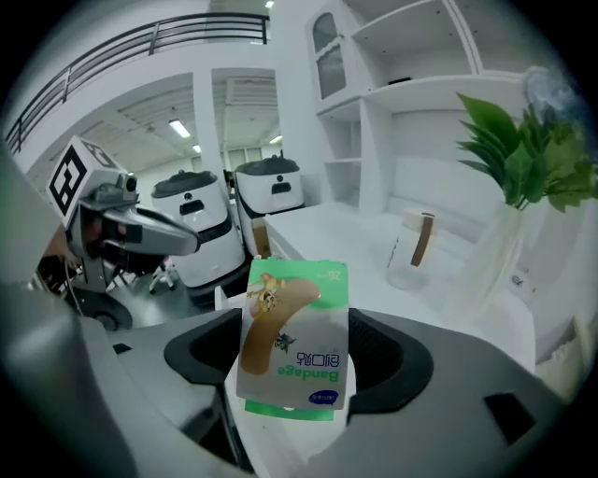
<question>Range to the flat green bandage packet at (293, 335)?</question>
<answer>About 91 millimeters.</answer>
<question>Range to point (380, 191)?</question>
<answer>About 601 millimeters.</answer>
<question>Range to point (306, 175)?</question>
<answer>About 1305 millimeters.</answer>
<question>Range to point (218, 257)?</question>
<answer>About 1006 millimeters.</answer>
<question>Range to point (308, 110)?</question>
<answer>About 960 millimeters.</answer>
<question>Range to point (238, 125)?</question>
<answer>About 3039 millimeters.</answer>
